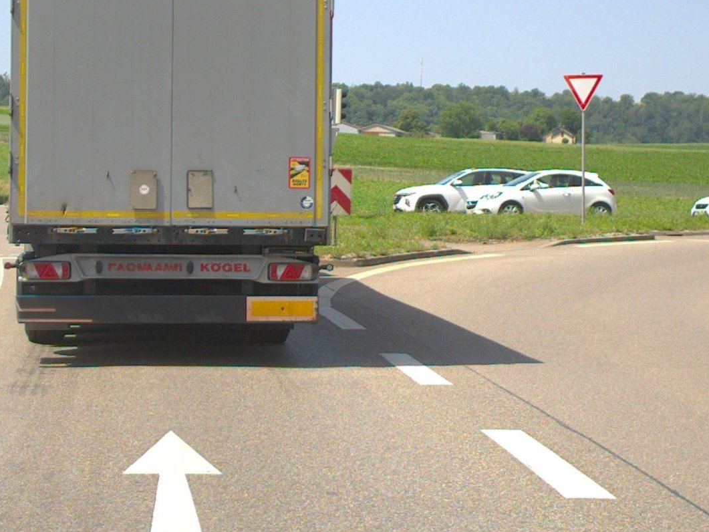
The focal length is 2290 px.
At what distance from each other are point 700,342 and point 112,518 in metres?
12.2

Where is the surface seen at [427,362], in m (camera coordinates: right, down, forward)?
(0.61, 0.80, 19.18)

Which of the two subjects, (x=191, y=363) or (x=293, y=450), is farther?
(x=191, y=363)

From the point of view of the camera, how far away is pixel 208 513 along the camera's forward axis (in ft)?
34.4

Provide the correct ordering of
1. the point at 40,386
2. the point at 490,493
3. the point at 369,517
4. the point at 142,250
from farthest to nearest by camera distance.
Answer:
1. the point at 142,250
2. the point at 40,386
3. the point at 490,493
4. the point at 369,517

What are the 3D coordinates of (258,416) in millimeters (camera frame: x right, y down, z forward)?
(-615, 956, 14735)

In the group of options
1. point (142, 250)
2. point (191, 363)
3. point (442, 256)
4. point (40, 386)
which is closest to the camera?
point (40, 386)

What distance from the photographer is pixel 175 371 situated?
1798 cm

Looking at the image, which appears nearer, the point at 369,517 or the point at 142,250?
the point at 369,517

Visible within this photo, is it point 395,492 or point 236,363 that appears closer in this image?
point 395,492

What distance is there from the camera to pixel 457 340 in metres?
21.5

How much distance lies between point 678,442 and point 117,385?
4792mm

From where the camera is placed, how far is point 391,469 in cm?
1217

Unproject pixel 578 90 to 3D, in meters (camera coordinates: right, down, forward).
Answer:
(4.61, -3.59, 47.29)

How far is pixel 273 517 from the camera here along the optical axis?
34.1ft

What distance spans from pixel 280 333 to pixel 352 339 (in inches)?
55.9

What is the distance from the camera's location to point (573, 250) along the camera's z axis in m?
41.8

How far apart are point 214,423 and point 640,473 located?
3.22 metres

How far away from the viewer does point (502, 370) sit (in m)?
18.6

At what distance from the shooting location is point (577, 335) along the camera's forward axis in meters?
22.6

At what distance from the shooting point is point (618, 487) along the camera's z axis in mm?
11589

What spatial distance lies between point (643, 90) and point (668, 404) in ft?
102

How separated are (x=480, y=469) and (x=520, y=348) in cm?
861
